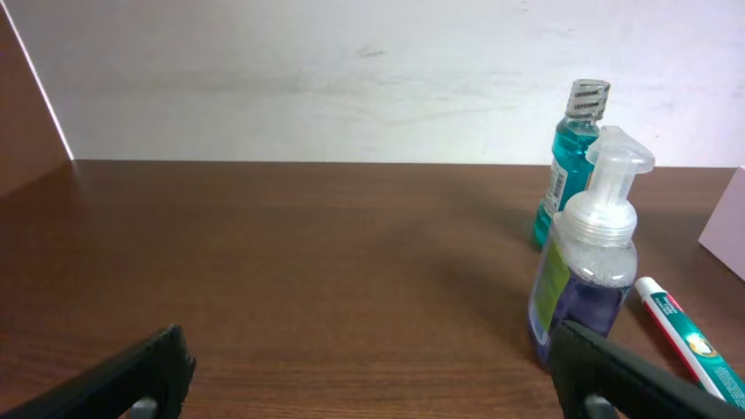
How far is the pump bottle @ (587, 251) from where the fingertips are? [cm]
Approx. 19.5 cm
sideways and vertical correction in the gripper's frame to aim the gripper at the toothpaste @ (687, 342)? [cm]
Right 24.0 cm and down 14.4 cm
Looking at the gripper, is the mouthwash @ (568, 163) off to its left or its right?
Right
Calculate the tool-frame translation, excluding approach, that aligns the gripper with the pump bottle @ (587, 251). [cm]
Right 13.5 cm and down 5.5 cm
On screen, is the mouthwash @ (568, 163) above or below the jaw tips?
Above
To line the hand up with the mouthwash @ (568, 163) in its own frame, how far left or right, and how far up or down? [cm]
Right 18.7 cm and down 4.6 cm
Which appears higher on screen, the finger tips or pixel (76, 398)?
The finger tips
